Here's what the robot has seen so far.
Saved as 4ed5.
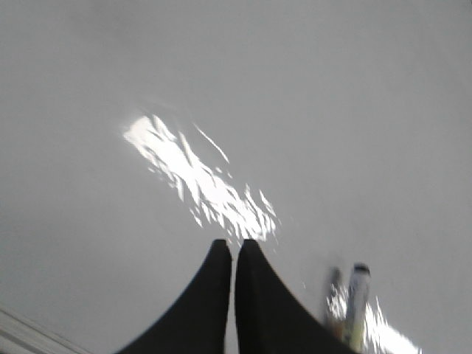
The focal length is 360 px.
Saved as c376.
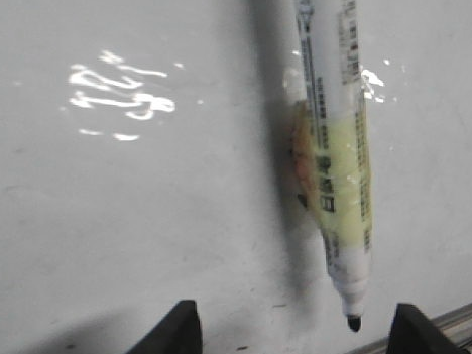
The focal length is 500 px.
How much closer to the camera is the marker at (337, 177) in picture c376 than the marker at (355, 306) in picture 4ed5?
180 millimetres

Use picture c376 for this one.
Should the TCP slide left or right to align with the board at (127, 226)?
left

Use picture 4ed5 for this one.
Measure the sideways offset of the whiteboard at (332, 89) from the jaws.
92 millimetres to the right

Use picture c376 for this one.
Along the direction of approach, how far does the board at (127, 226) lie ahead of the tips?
25 millimetres

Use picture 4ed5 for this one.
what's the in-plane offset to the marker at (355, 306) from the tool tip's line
109 millimetres to the right / 164 millimetres down

